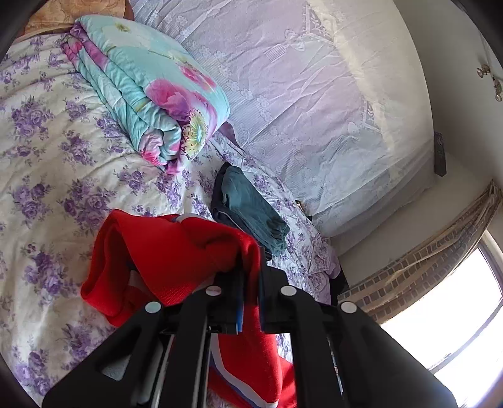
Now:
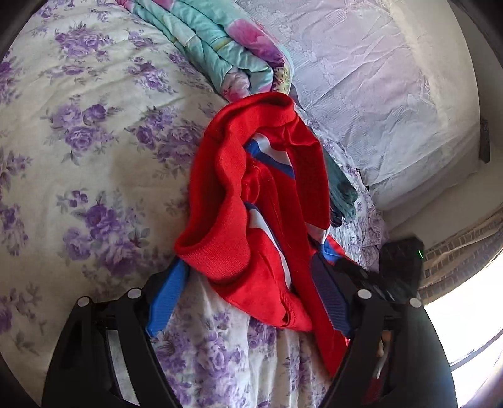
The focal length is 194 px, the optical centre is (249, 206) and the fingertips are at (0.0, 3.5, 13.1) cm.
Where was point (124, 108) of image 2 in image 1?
[56, 185]
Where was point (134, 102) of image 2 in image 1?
[63, 179]
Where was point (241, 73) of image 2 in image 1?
[155, 133]
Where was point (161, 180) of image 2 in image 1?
[78, 237]
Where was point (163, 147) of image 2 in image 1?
[81, 213]
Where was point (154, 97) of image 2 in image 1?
[78, 170]
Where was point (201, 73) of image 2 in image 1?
[124, 135]
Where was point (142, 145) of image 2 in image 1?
[67, 213]
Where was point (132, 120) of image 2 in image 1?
[61, 194]
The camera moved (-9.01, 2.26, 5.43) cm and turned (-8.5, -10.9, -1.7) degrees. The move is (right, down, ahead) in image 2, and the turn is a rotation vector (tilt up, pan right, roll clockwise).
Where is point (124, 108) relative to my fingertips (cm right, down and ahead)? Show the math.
Same point in image 1: (56, 185)
Lens distortion: too large to triangulate
Depth by eye ≈ 11.2 cm
Right of the camera ≈ -9.6 cm
Down from the camera ≈ -7.6 cm
Offset = (right, down, depth) - fingertips = (-9.6, -7.6, 11.2) - (0.0, 3.5, 13.1) = (-9.6, -11.1, -1.9) cm
Is that point where the fingertips would close? no
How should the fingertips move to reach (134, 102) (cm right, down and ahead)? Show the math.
Same point in image 1: (63, 179)
Lens distortion: too large to triangulate
Depth by eye ≈ 12.1 cm
Right of the camera ≈ -9.4 cm
Down from the camera ≈ -8.5 cm
Offset = (right, down, depth) - fingertips = (-9.4, -8.5, 12.1) - (0.0, 3.5, 13.1) = (-9.4, -12.0, -1.0) cm
Is that point where the fingertips would close? no
